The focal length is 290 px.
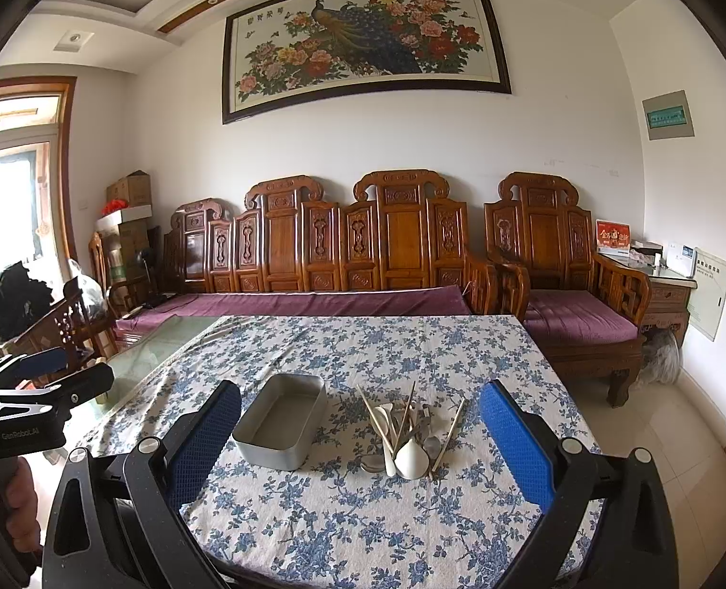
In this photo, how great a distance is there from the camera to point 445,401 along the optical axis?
55.1 cm

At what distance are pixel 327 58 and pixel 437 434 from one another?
193.2cm

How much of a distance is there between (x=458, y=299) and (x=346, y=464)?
1.073 m

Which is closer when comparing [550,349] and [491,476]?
[491,476]

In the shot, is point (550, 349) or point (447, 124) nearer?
point (550, 349)

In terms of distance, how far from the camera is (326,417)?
0.533m

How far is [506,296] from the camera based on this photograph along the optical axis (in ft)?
3.723

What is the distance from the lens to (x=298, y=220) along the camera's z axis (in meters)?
1.655

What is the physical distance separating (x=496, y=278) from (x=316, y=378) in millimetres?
716

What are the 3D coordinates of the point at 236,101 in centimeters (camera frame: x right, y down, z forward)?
(-84.4, -130.5, 151.6)

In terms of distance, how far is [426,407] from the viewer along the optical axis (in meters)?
0.538

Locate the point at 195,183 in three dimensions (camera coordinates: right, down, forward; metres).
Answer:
(-1.204, -0.808, 1.762)

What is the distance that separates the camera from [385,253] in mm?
1585

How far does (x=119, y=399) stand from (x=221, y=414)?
0.781 m

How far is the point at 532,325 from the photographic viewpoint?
987 millimetres

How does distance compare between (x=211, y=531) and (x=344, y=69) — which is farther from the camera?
(x=344, y=69)

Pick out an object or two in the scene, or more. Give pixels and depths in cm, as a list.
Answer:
- tin (282, 419): 52.4 cm
- white spoon (413, 460): 39.4 cm

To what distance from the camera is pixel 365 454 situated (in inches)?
17.21
